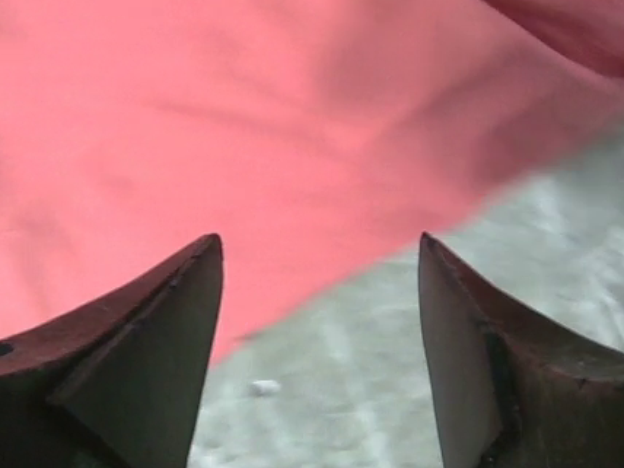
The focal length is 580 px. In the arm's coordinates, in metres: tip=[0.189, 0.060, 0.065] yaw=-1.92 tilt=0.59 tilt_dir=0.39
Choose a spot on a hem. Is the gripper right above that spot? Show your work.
Hem: at (441, 223)
Spot straight below the gripper: (388, 171)
Offset right in the image ≈ 0.018 m
Offset up in the image ≈ -0.016 m
Image right, in the arm's axes = (cos(yaw), sin(yaw)) = (cos(-1.92), sin(-1.92)) = (-0.342, -0.940)
Image up, in the arm's axes = (-sin(yaw), cos(yaw)) = (0.940, -0.342)
Move = offset right * image right + offset up * image up = 0.018 * (-0.342, -0.940) + (-0.016) * (0.940, -0.342) = (-0.021, -0.011) m
Target = tip + move = (0.189, 0.060) + (-0.021, -0.011) = (0.168, 0.049) m
Length of the move = sqrt((-0.021)^2 + (-0.011)^2) = 0.024 m
Lined up (within 0.02 m)? 0.024 >= 0.02, so no
